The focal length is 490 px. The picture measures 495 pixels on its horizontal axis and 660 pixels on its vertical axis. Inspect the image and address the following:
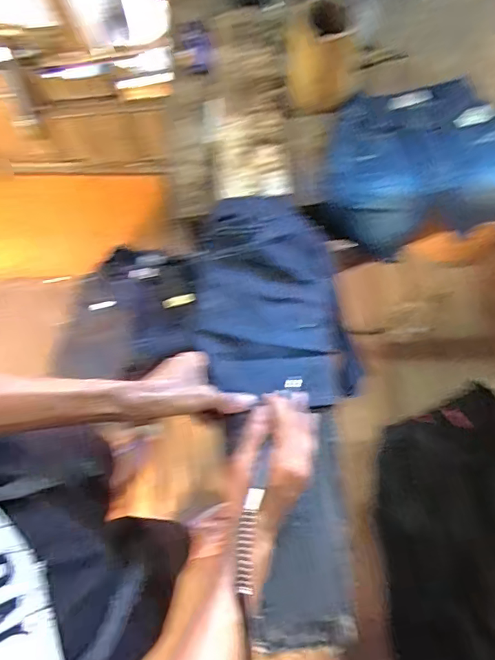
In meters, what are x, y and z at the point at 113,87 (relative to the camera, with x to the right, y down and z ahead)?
(-0.402, -0.731, 1.464)

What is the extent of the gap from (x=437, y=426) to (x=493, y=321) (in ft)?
2.040

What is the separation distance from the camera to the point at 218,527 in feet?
4.572

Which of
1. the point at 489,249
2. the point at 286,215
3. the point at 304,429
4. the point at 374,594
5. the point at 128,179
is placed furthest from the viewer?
the point at 128,179

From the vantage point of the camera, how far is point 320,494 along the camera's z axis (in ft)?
1.953

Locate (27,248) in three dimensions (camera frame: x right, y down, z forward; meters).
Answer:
(-0.940, -0.350, 2.136)

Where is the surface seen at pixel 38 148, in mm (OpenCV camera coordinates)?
(-732, -637, 1732)

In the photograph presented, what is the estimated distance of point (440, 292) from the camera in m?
1.772

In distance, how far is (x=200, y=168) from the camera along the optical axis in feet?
2.556

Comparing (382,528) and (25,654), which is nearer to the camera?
(25,654)

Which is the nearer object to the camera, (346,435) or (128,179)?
(346,435)

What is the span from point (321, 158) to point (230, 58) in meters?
0.251

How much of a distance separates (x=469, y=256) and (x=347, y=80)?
1.136 meters

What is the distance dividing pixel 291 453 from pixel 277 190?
39.3 cm

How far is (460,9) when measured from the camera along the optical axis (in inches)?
34.20

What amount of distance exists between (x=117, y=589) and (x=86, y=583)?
0.158 feet

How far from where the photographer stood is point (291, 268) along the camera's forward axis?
67.6cm

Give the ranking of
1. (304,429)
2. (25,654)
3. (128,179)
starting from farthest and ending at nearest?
(128,179) → (304,429) → (25,654)

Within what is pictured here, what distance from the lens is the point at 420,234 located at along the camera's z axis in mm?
834

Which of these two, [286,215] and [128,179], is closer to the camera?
[286,215]

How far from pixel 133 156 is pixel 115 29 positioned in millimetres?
412

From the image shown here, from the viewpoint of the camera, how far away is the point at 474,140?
74.4cm

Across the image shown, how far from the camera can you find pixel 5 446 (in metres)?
0.675
